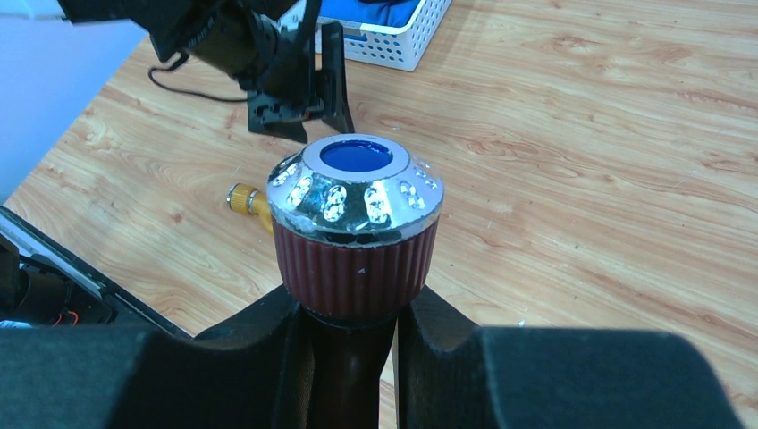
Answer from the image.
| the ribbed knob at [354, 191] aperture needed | 3 centimetres |
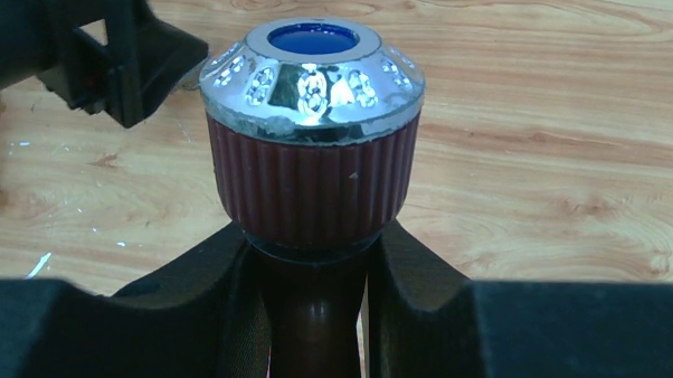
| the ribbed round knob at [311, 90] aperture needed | 3 centimetres |
